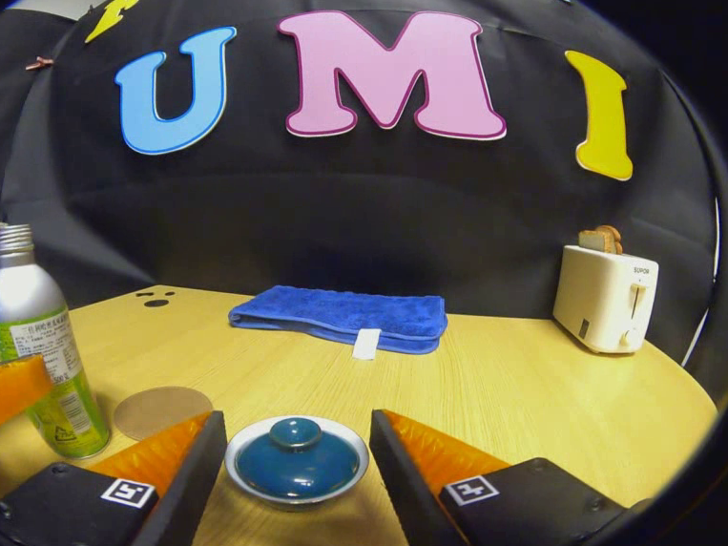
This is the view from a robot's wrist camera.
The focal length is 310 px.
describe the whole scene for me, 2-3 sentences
A gripper with black and orange fingers is over a light wooden table, with a blue lidded dish between the fingers. A metal bottle with a green label and a round brown disc are on the left, a folded blue towel is toward the back, and a white toaster with bread in it is on the right. Behind the table is a black backdrop with large colorful letters on it.
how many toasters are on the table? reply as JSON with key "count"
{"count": 1}
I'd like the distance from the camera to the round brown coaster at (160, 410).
Around 20.7 cm.
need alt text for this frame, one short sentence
Robot gripper above a wooden table with a lidded blue dish, a towel, a bottle and a toaster.
